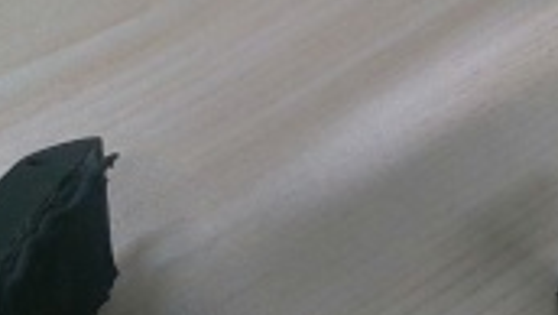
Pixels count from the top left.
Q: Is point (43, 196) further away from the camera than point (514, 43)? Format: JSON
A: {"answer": false}
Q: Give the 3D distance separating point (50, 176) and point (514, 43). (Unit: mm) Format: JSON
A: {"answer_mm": 87}
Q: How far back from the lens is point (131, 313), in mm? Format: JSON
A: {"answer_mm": 104}
